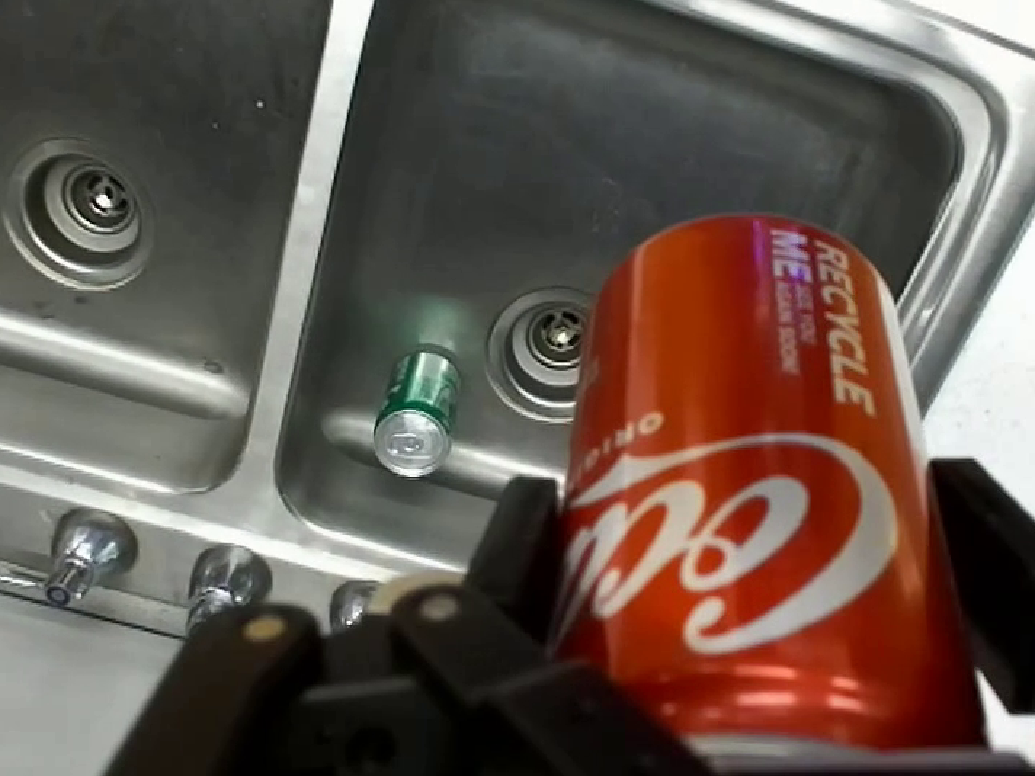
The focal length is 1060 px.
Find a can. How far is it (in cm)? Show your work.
Pixel: (736, 477)
Edge pixels: (566, 481), (928, 481)
Size in pixels = 928 - 566 = 362 px
Actual size: about 5.1 cm
Depth = focal length * actual size / size in pixels = 1060 * 5.1 / 362 = 14.9 cm
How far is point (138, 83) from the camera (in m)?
0.754
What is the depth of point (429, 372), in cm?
81.1
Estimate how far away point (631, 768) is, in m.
0.085
